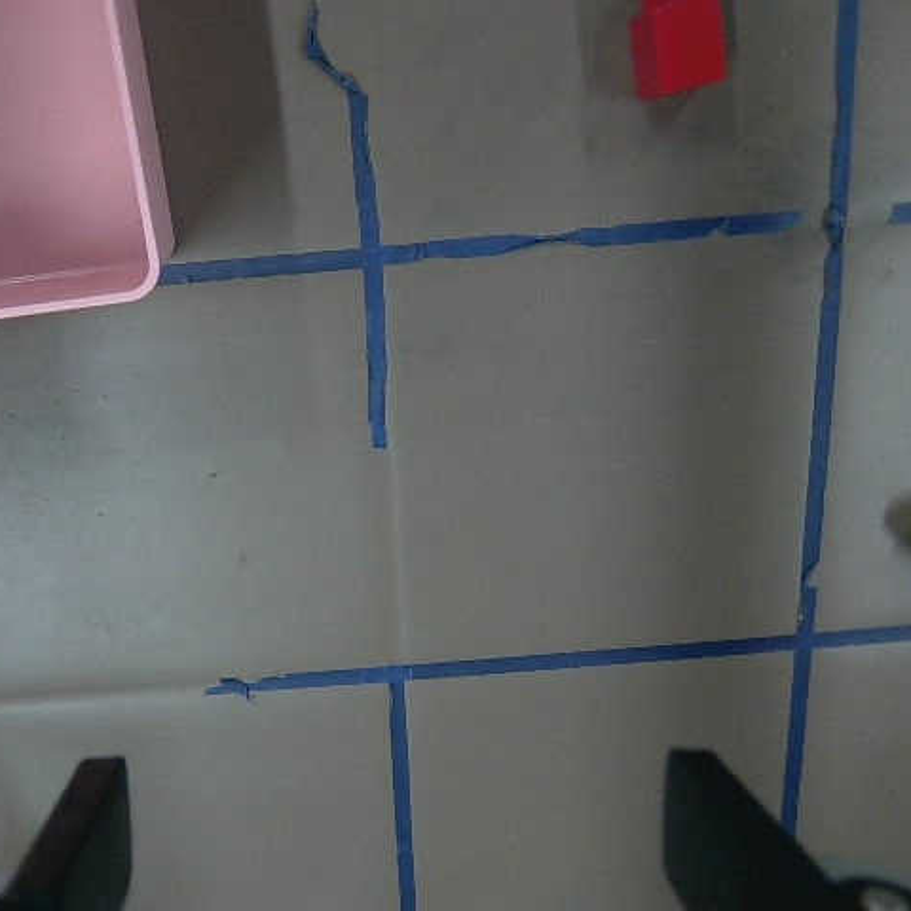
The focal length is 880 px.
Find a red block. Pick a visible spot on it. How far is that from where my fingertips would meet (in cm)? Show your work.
Where the fingertips would meet: pixel (391, 773), depth ≈ 16.0 cm
Red block: pixel (678, 37), depth ≈ 39.8 cm
Forward = object depth - fingertip depth = 39.8 - 16.0 = 23.8 cm
Right of the fingertips ≈ 14.7 cm
Down from the fingertips ≈ -24.7 cm
Total distance = sqrt(forward^2 + right^2 + down^2) = sqrt(23.8^2 + 14.7^2 + (-24.7)^2) = 37.3 cm
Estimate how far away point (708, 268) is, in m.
0.456
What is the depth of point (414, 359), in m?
0.469
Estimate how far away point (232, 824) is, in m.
0.548
